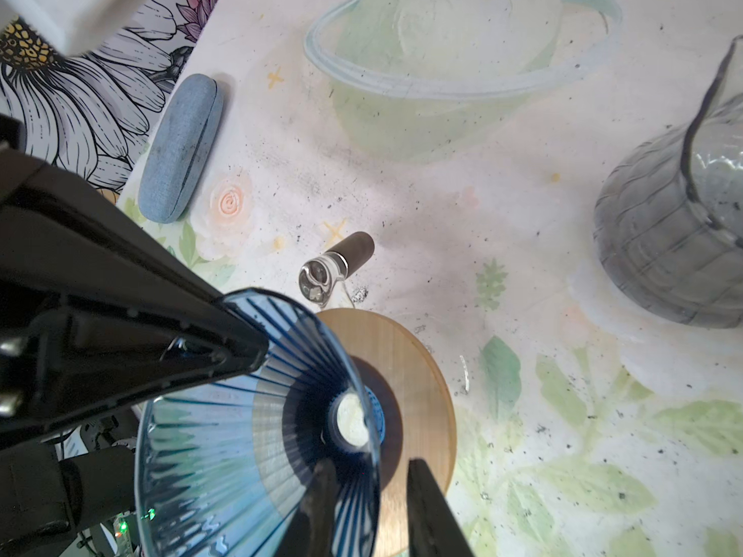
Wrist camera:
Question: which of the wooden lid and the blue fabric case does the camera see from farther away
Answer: The blue fabric case

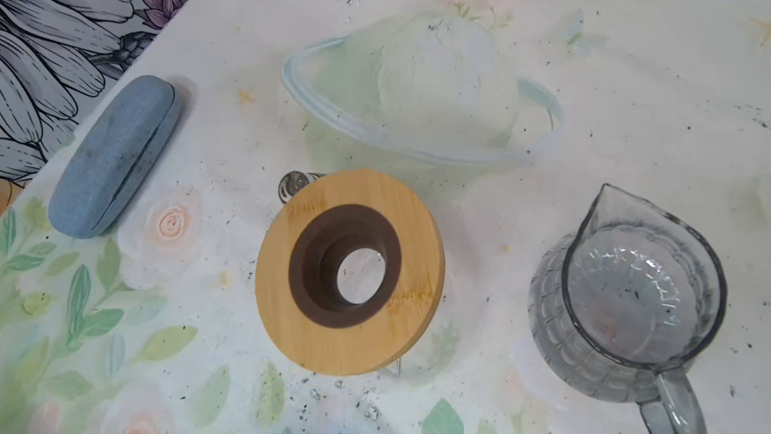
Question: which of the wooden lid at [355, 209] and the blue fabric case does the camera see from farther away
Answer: The blue fabric case

